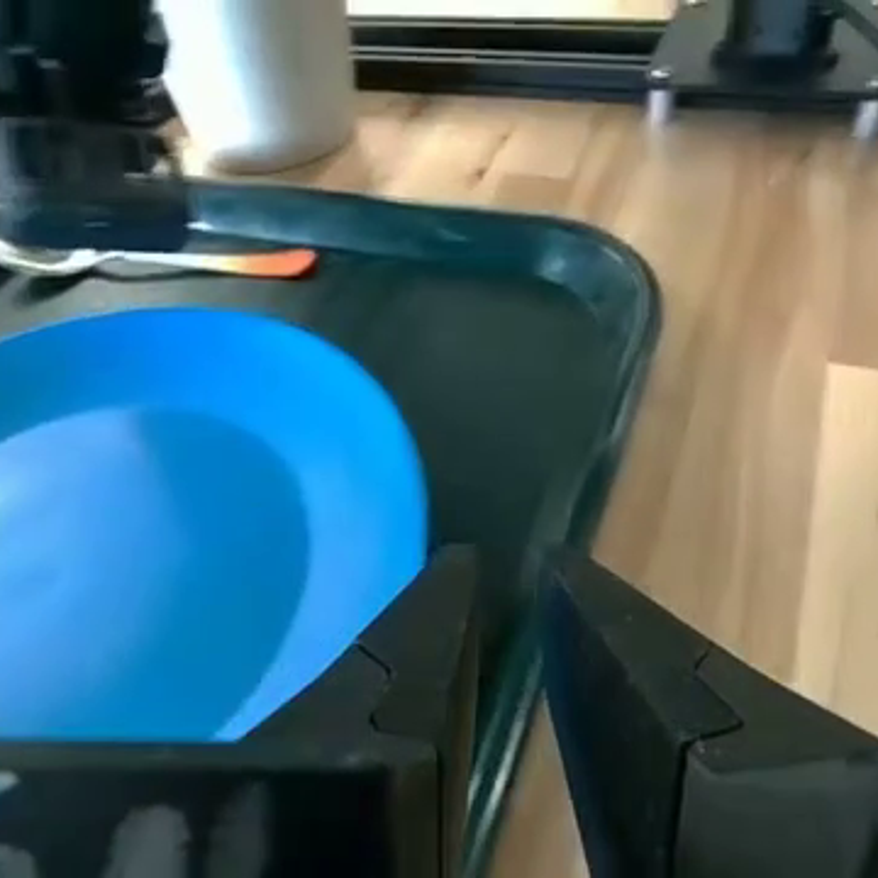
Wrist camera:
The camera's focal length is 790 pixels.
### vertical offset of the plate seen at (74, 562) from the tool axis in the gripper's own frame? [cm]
down: 7.4

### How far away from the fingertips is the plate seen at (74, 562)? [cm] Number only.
21.1

